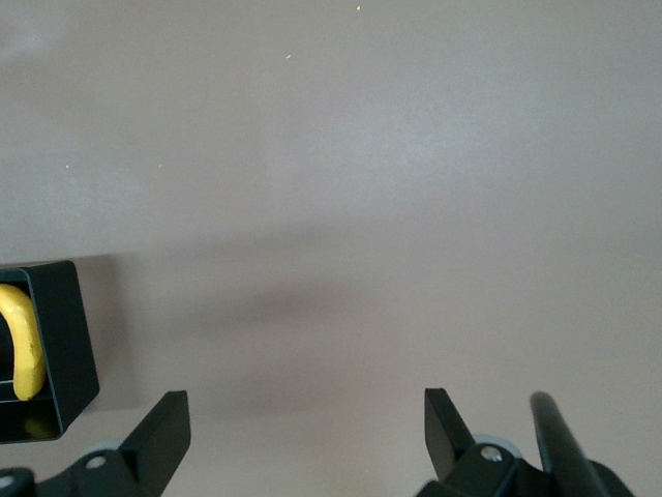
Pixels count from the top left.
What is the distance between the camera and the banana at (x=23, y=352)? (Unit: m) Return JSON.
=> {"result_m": 0.540}
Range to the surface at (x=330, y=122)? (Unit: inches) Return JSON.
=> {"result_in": 21.9}
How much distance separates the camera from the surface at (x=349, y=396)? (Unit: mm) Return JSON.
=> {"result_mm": 622}
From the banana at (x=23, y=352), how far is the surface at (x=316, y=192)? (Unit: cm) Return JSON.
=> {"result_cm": 45.6}
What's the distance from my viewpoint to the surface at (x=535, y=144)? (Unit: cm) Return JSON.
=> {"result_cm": 55.4}
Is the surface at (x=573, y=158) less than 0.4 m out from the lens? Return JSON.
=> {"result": false}
